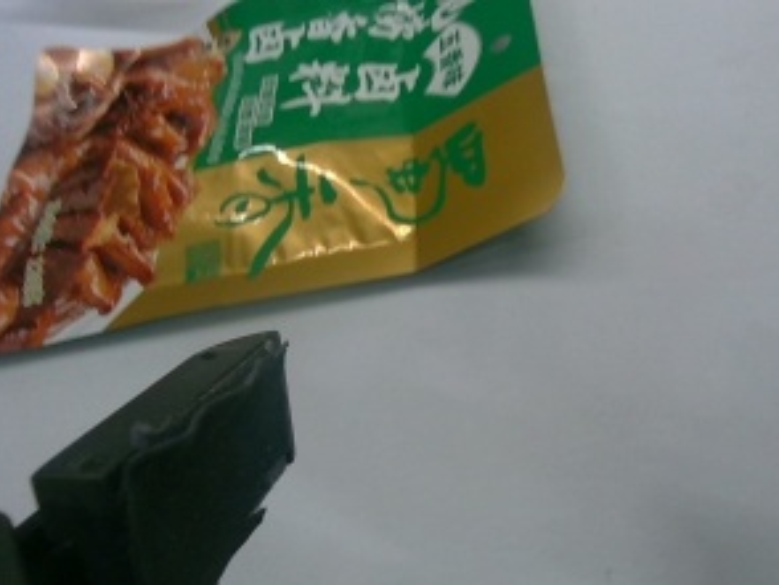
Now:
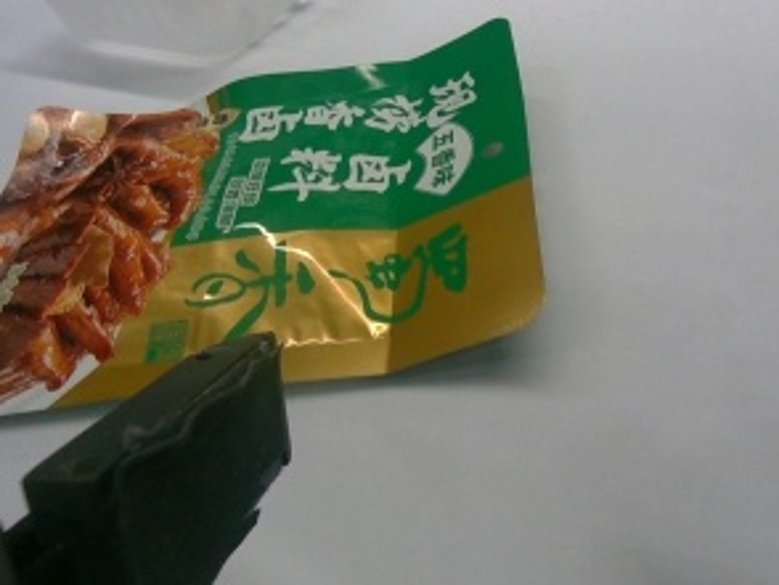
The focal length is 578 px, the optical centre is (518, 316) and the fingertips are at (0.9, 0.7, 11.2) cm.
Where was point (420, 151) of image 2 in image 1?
[427, 54]
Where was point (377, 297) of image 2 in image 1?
[399, 201]
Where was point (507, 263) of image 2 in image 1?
[524, 153]
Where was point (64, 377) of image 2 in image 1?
[113, 302]
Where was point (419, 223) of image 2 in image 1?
[434, 126]
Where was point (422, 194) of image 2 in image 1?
[434, 97]
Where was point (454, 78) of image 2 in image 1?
out of view
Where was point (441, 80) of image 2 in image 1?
out of view
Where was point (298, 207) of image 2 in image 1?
[312, 122]
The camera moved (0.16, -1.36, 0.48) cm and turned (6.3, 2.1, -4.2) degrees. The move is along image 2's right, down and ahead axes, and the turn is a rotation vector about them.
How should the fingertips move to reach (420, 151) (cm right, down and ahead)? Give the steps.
In image 1: (427, 54)
Lens distortion: small
Without the rotation = (427, 54) rotated by (-6.3, -2.1, 4.2) degrees = (426, 120)
Shift in y = 120 - 151 = -31 px
Pixels from centre = 120 - 316 = -196 px
Depth = (focal length × move down - pixels from centre × move ahead) / shift = (578 × (-1.36) - (-196) × 0.48) / (-31) = (-786.08 - (-94.08)) / (-31) = -692 / (-31) = 22.3 cm
Right of the camera = (x - centre x) × depth / focal length = (420 - 518) × 22.3 / 578 = -3.8 cm
Down from the camera = (y - centre y) × depth / focal length = (151 - 316) × 22.3 / 578 = -6.4 cm
From the fingertips = (right, down, depth) - fingertips = (-3.8, -6.4, 22.3) - (0.9, 0.7, 11.2) = (-4.7, -7.1, 11.1) cm
Between the fingers? no
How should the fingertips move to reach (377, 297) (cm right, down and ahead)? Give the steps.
In image 1: (399, 201)
Lens distortion: small
Without the rotation = (399, 201) rotated by (-6.3, -2.1, 4.2) degrees = (385, 256)
Shift in y = 256 - 297 = -41 px
Pixels from centre = 256 - 316 = -60 px
Depth = (focal length × move down - pixels from centre × move ahead) / shift = (578 × (-1.36) - (-60) × 0.48) / (-41) = (-786.08 - (-28.8)) / (-41) = -757.28 / (-41) = 18.5 cm
Right of the camera = (x - centre x) × depth / focal length = (377 - 518) × 18.5 / 578 = -4.5 cm
Down from the camera = (y - centre y) × depth / focal length = (297 - 316) × 18.5 / 578 = -0.6 cm
From the fingertips = (right, down, depth) - fingertips = (-4.5, -0.6, 18.5) - (0.9, 0.7, 11.2) = (-5.4, -1.3, 7.3) cm
Between the fingers? no
